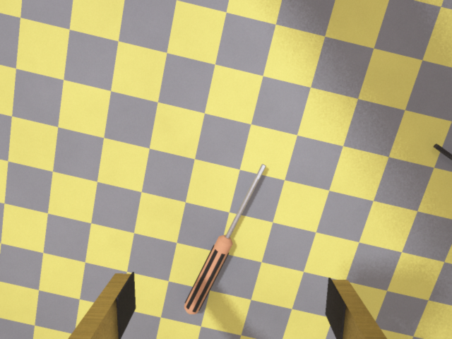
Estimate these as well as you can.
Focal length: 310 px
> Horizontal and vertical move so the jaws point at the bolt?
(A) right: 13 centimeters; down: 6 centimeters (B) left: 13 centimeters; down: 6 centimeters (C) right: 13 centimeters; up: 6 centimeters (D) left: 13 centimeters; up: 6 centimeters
C
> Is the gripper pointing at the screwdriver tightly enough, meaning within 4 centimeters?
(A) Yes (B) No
A
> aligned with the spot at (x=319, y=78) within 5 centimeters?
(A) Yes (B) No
B
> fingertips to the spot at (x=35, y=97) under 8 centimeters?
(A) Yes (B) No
B
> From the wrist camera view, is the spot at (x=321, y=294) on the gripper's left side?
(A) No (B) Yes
A
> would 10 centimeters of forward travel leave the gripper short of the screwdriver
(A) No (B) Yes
A
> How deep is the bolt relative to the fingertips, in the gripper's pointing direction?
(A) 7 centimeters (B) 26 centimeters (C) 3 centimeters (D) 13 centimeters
A
